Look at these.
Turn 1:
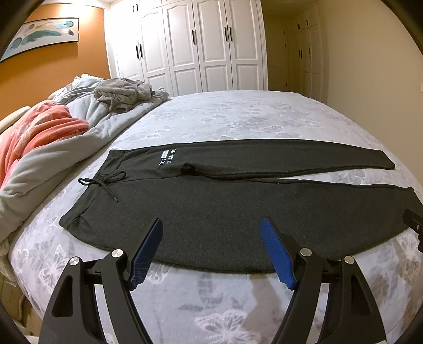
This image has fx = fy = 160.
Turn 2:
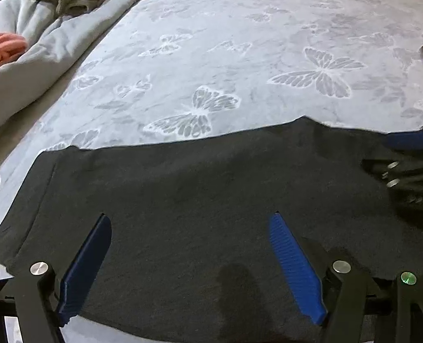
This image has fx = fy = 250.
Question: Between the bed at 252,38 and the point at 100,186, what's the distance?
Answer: 15.3 in.

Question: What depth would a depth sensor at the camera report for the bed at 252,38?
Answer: 17.3 in.

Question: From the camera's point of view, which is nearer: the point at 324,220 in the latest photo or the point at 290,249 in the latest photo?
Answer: The point at 290,249 in the latest photo.

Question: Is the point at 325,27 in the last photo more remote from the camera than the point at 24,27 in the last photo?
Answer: No.

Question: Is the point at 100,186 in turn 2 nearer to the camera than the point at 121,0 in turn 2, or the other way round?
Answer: The point at 100,186 in turn 2.

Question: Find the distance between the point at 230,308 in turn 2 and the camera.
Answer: 6.3 in.

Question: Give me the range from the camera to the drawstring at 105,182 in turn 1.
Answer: 14.0 in.

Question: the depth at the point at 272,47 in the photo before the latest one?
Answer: 115.1 in.

